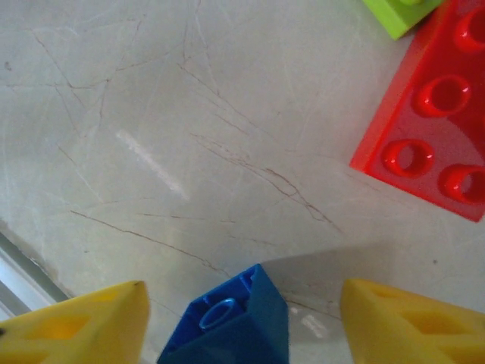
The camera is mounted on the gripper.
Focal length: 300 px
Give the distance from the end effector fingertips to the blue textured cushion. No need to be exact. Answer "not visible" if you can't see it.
not visible
